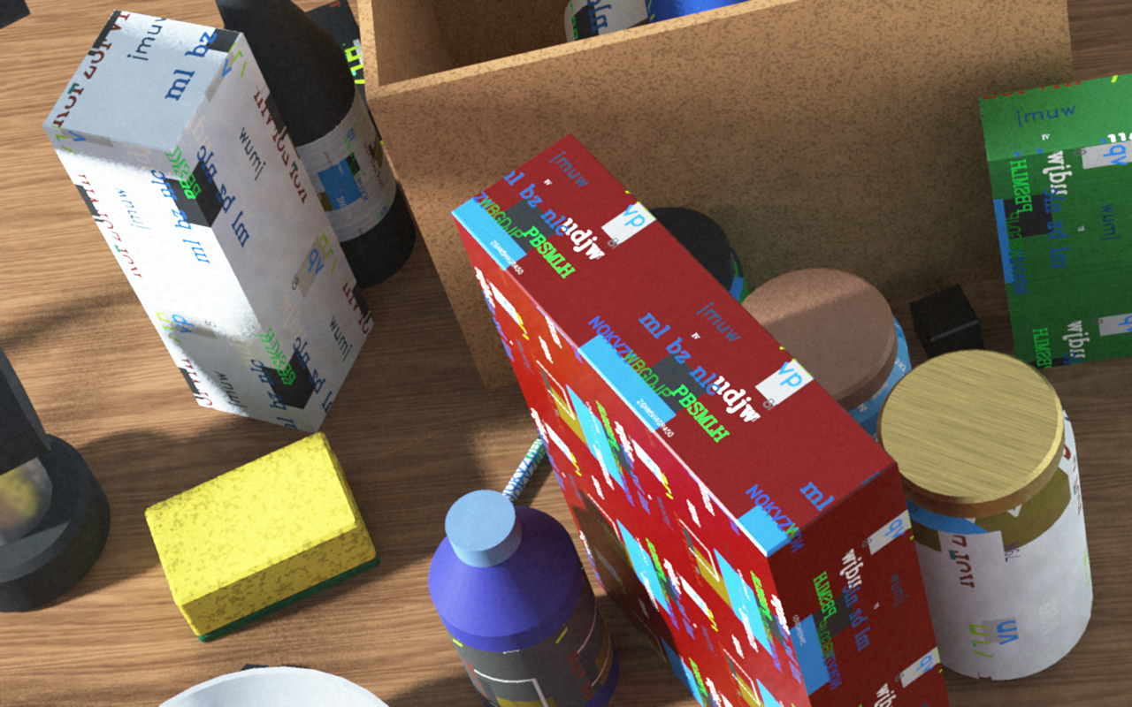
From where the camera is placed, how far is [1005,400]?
1.110 m

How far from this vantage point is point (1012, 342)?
1.305 metres

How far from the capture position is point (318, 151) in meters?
1.324

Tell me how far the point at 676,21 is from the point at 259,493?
31.0cm

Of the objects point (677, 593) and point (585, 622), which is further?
point (585, 622)

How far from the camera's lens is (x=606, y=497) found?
1.127 m

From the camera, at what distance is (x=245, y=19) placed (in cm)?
126.7

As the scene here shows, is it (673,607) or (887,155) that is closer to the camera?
(673,607)

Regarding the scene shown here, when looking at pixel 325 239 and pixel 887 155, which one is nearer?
pixel 887 155

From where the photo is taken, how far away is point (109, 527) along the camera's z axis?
4.427ft

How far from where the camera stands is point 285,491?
1.297m

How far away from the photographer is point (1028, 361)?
128.6 centimetres

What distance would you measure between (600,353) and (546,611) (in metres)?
0.198

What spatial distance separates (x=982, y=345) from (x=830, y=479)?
0.374m

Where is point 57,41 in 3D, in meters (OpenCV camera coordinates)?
(-0.288, -0.177, 1.563)

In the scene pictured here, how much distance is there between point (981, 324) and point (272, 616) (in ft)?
1.193

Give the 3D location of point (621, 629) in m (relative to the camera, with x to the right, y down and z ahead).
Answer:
(0.025, 0.126, 1.259)
